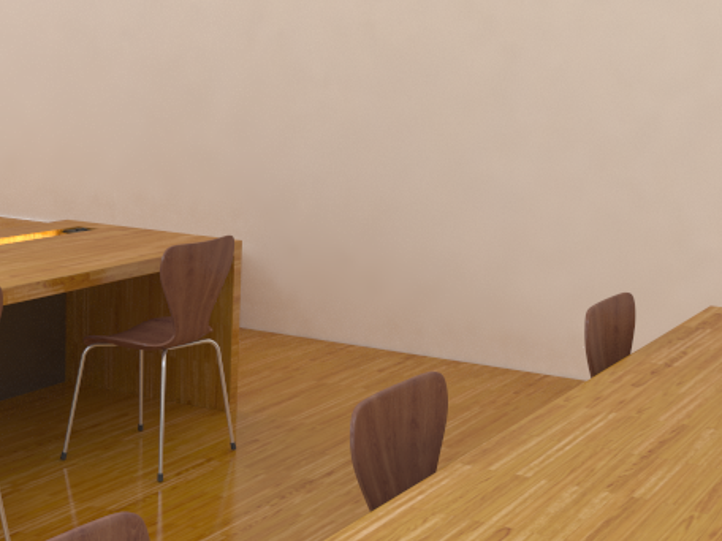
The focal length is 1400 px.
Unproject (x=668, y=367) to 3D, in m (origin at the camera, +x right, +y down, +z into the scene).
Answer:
(0.68, 0.22, 3.16)

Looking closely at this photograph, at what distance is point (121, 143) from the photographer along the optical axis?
6.53 meters

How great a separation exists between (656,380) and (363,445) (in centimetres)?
93

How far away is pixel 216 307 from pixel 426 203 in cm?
134

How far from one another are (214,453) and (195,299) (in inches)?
21.3

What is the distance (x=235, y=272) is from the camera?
4.81 m

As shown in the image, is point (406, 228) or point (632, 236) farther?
point (406, 228)

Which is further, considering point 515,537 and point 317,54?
point 317,54

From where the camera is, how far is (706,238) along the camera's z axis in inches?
211

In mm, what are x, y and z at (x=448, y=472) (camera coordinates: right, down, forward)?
(143, 330, 2294)

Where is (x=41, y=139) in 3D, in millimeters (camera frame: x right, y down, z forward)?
(-1539, -630, 6732)

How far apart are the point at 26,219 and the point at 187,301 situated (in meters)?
2.96

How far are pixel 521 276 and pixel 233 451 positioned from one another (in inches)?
69.4

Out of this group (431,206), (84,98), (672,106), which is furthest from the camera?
(84,98)

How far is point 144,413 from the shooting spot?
481cm

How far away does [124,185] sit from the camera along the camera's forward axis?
21.5 feet

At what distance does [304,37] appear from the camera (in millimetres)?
6031

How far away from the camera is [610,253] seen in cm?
554

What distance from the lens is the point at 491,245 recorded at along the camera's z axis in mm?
5764

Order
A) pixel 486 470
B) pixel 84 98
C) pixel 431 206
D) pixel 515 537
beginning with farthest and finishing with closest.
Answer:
pixel 84 98 → pixel 431 206 → pixel 486 470 → pixel 515 537

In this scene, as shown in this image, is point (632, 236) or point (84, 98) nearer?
point (632, 236)

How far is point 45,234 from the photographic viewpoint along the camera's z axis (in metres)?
4.82

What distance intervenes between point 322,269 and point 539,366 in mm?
1049
